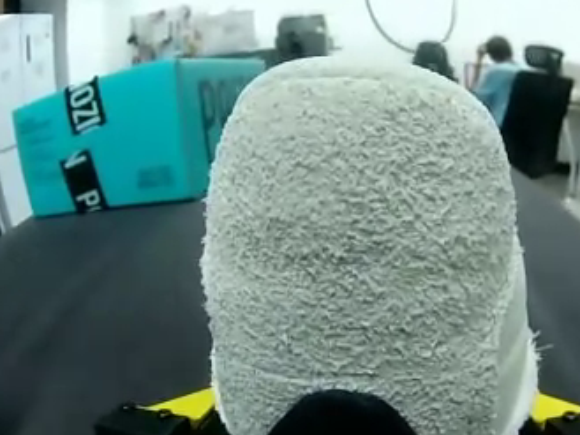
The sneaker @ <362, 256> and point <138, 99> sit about 385 mm from each other.
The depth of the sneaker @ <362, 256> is 59 mm.
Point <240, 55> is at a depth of 2653 mm.
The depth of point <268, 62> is 2594 mm.
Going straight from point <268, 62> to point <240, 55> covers 250 mm.
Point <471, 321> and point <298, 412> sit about 35 mm from each other.
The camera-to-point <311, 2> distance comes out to 2743 mm.
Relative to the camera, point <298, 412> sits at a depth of 59 mm.
